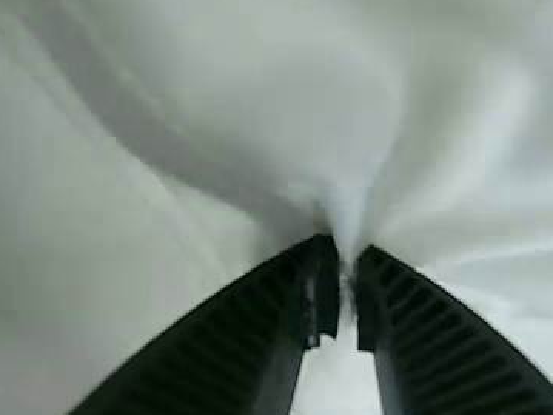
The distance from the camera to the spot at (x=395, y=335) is ten centimetres.
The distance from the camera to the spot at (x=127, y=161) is fourteen centimetres.
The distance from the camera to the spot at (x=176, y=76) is thirteen centimetres.
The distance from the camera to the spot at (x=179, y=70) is thirteen centimetres.
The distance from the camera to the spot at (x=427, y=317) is eleven centimetres.
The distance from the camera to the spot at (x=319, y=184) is thirteen centimetres.
